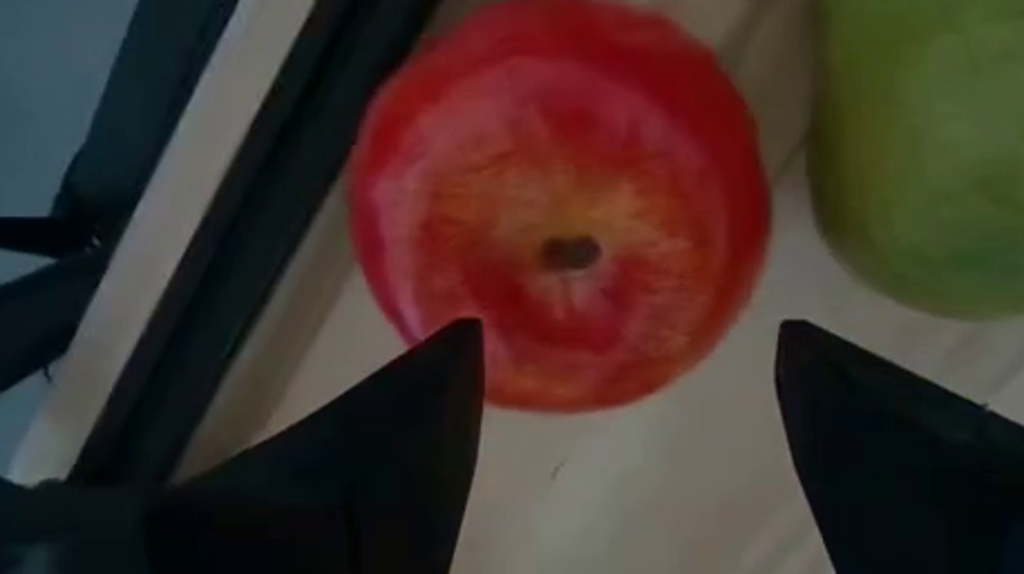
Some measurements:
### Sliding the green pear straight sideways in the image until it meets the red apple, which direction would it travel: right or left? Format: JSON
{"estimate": "left"}

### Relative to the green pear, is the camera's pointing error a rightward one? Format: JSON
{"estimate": "no"}

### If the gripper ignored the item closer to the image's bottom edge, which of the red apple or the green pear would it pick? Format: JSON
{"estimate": "the green pear"}

